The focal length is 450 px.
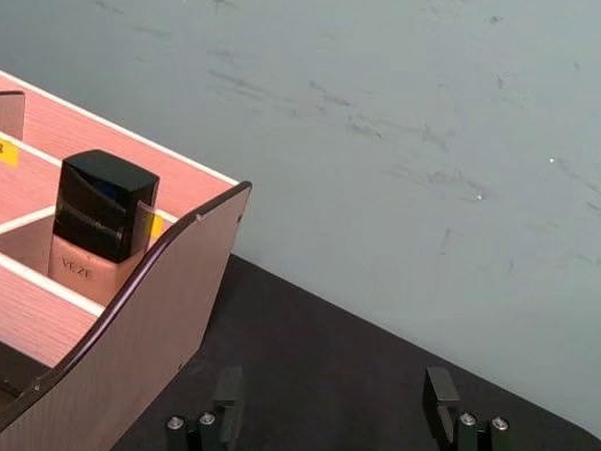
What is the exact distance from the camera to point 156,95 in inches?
18.01

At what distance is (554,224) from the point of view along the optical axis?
0.372m

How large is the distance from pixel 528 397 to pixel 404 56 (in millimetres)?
342

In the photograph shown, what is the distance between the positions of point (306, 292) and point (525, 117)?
24.6cm

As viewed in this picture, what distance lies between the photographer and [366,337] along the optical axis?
40.7cm

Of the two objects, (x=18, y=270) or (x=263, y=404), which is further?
(x=263, y=404)

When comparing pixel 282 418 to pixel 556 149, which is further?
pixel 556 149

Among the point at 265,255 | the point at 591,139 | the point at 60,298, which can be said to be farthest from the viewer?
the point at 265,255

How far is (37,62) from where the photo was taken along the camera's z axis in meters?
0.491

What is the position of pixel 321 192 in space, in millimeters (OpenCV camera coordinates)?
(21, -32, 432)

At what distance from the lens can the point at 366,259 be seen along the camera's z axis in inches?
17.26

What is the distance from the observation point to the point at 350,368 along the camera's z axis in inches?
14.38

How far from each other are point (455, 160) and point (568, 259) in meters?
0.129

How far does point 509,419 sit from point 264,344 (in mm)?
225

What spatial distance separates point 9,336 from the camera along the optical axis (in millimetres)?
207

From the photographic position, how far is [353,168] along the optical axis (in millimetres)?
415

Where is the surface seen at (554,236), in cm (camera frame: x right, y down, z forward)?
(21.6, 1.0, 37.6)

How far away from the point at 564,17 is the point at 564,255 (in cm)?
18.8

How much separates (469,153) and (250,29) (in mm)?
221

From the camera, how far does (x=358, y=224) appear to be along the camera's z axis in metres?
0.430

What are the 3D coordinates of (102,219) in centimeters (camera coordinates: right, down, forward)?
(-9.1, -0.3, 21.1)

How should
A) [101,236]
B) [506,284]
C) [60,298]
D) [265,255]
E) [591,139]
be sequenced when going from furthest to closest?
[265,255]
[506,284]
[591,139]
[101,236]
[60,298]

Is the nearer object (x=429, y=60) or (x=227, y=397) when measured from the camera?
(x=227, y=397)
